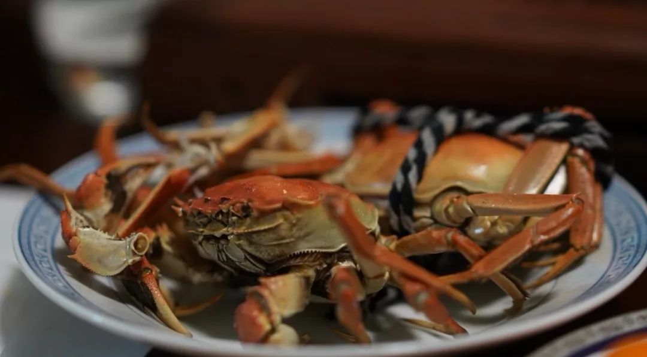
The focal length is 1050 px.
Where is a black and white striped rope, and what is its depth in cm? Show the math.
Position in the image: (483, 124)
Endpoints: (356, 130), (603, 129)
Apparent size = sqrt((603 - 356)^2 + (130 - 129)^2) = 247 px
Physical size: about 9.4 cm
Distance from the camera = focal length * physical size / apparent size = 1050 * 9.4 / 247 = 40.0 cm
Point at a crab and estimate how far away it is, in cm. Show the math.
Position in the image: (305, 253)
Endpoints: (176, 207), (474, 310)
Apparent size = sqrt((474 - 176)^2 + (310 - 207)^2) = 315 px
Physical size: about 10.6 cm
Distance from the camera = focal length * physical size / apparent size = 1050 * 10.6 / 315 = 35.3 cm
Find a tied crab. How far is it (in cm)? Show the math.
Position in the image: (487, 194)
Endpoints: (326, 175), (601, 219)
Apparent size = sqrt((601 - 326)^2 + (219 - 175)^2) = 278 px
Physical size: about 10.3 cm
Distance from the camera = focal length * physical size / apparent size = 1050 * 10.3 / 278 = 38.9 cm
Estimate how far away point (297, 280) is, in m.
0.35
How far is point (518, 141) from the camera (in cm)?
41.3
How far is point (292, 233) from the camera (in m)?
0.35
